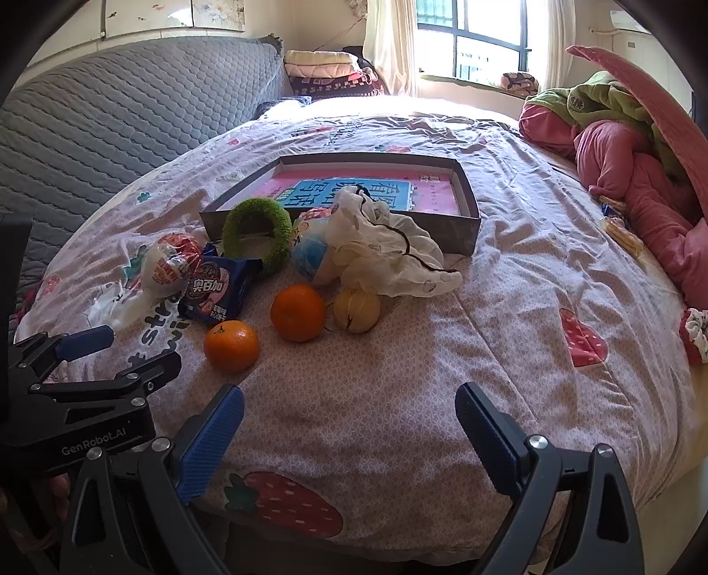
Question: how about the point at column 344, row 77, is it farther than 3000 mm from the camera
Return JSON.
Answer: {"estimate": false}

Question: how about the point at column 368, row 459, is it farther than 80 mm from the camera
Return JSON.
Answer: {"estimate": true}

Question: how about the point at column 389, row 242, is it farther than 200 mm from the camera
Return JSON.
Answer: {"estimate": false}

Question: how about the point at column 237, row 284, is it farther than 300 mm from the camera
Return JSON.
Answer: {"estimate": false}

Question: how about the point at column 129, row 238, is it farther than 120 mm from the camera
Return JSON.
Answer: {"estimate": true}

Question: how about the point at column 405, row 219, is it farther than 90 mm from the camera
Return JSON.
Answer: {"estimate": true}

